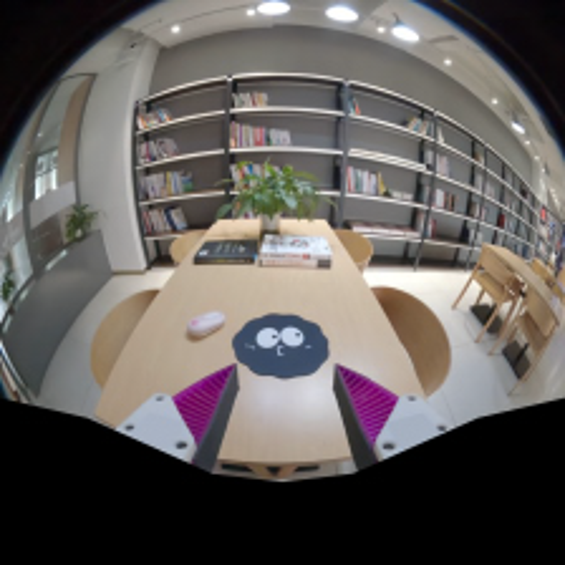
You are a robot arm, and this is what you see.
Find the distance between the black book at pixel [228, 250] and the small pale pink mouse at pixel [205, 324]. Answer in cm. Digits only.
43
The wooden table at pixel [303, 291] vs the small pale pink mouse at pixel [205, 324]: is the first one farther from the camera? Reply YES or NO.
YES
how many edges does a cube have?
twelve edges
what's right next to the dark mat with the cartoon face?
a pale computer mouse is to the left of it.
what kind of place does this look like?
it looks like a library or reading room.
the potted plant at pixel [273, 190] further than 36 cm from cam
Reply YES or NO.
YES
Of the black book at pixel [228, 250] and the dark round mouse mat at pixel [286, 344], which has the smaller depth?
dark round mouse mat
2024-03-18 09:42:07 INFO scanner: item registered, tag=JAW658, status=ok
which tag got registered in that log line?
the tag that got registered is JAW658.
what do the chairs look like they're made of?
light-coloured wood
